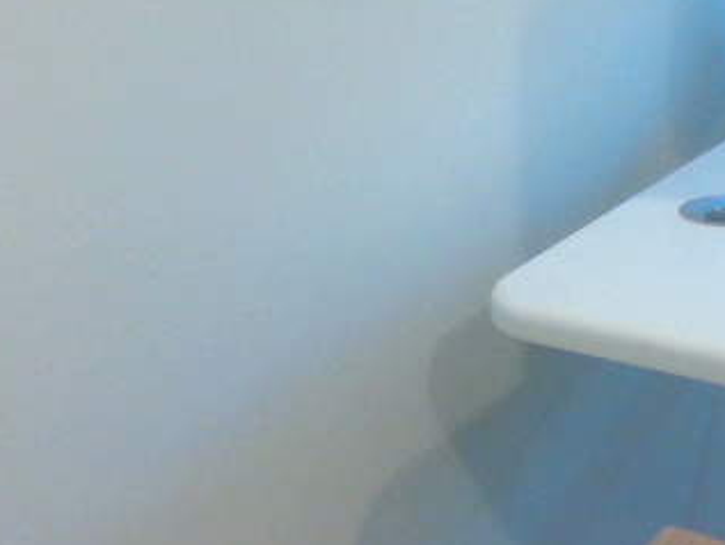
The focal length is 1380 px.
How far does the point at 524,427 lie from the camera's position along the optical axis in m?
1.068

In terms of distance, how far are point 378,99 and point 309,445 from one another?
8.44 inches

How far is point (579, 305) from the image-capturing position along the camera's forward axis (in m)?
0.828

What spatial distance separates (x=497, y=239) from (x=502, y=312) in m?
0.145

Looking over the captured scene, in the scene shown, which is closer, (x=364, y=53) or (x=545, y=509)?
(x=364, y=53)

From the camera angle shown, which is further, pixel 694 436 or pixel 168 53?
pixel 694 436

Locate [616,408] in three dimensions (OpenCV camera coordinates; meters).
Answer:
(0.218, 0.117, 1.198)

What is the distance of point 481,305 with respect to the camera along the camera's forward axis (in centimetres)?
98.1

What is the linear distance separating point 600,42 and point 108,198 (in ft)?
1.683

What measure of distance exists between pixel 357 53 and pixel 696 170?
0.350 metres

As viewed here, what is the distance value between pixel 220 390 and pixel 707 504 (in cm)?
78.8

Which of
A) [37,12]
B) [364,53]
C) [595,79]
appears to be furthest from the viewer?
[595,79]

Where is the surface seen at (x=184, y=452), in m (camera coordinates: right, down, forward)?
(-0.097, 0.097, 0.751)

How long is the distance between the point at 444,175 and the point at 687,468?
570 millimetres

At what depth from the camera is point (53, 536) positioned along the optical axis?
2.243 feet

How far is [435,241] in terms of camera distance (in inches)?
36.17

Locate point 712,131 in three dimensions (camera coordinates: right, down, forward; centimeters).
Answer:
(31.7, -12.8, 126.0)

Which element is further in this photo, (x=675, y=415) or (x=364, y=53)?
(x=675, y=415)

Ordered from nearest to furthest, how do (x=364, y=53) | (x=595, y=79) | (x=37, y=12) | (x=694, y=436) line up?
(x=37, y=12) < (x=364, y=53) < (x=595, y=79) < (x=694, y=436)

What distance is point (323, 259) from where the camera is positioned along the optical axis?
822mm

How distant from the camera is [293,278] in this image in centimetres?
80.1

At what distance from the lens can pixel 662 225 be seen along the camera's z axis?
945 mm

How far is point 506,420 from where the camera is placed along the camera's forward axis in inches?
41.04
